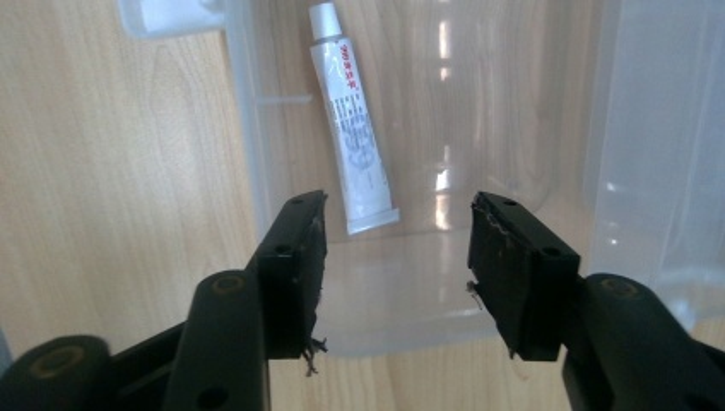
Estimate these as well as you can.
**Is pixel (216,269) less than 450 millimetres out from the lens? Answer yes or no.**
yes

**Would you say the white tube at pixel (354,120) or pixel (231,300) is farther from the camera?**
white tube at pixel (354,120)

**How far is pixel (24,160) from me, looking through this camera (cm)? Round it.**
20

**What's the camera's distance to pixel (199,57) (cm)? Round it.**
20

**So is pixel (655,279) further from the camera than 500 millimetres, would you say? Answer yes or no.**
no

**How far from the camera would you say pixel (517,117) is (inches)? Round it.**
9

